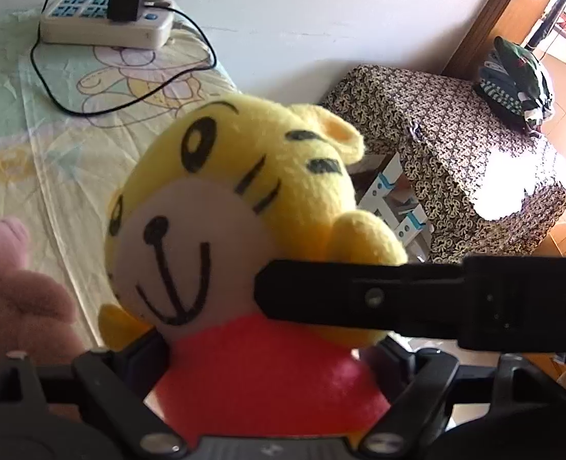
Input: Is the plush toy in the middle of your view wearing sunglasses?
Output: No, the plush toy isn't wearing sunglasses.
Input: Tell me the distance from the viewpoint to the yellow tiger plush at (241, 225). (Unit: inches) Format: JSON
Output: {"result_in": 4.1}
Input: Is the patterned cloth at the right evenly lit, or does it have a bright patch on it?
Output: It has a bright patch.
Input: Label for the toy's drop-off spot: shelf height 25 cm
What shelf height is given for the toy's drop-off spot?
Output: 25 cm
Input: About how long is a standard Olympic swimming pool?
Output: An Olympic swimming pool is 50 metres long.
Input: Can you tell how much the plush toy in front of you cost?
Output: No, I can't tell its price.
